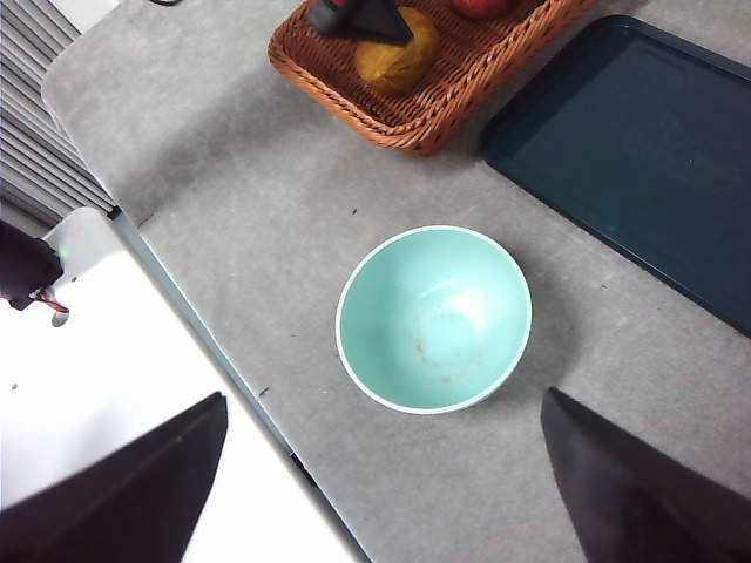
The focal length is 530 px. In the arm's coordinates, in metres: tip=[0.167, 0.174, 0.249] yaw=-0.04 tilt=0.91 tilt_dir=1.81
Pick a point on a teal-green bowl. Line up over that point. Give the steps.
Teal-green bowl: at (434, 313)
Where the gripper would land: (510, 504)
Error right in the picture: about -0.038 m
Error up in the picture: about 0.123 m
Picture right, in the arm's axes = (cos(yaw), sin(yaw)) = (cos(-0.04), sin(-0.04)) = (0.999, -0.040)
Picture up, in the arm's axes = (-sin(yaw), cos(yaw)) = (0.040, 0.999)
Move = error right * picture right + error up * picture up = -0.038 * (0.999, -0.040) + 0.123 * (0.040, 0.999) = (-0.033, 0.124) m
Goal = tip + move = (0.167, 0.174) + (-0.033, 0.124) = (0.134, 0.298) m
Distance to move = sqrt((-0.033)^2 + 0.124^2) = 0.128 m
Already lined up (within 0.02 m)? 0.128 >= 0.02, so no
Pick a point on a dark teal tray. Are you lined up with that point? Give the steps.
Dark teal tray: at (627, 135)
Where the gripper would land: (510, 504)
Error right in the picture: about 0.109 m
Error up in the picture: about 0.242 m
Picture right, in the arm's axes = (cos(yaw), sin(yaw)) = (cos(-0.04), sin(-0.04)) = (0.999, -0.040)
Picture up, in the arm's axes = (-sin(yaw), cos(yaw)) = (0.040, 0.999)
Move = error right * picture right + error up * picture up = 0.109 * (0.999, -0.040) + 0.242 * (0.040, 0.999) = (0.119, 0.237) m
Goal = tip + move = (0.167, 0.174) + (0.119, 0.237) = (0.286, 0.411) m
Distance to move = sqrt(0.119^2 + 0.237^2) = 0.265 m
Lined up (within 0.02 m)? 0.265 >= 0.02, so no
